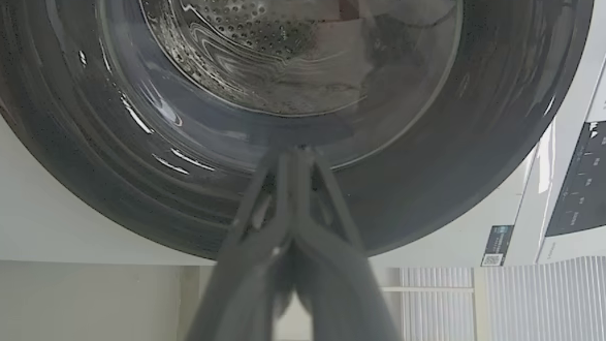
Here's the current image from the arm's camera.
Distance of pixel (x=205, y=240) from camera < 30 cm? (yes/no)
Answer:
No
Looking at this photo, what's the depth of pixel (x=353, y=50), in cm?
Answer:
About 46.5 cm.
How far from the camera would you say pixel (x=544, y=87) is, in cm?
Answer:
The camera is 40.7 cm from pixel (x=544, y=87).
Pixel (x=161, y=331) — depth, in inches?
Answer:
Pixel (x=161, y=331) sits about 64.4 in away.
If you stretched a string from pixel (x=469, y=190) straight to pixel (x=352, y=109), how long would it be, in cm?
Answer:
About 13.4 cm, straight-line.
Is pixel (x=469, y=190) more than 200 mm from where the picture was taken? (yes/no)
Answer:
Yes
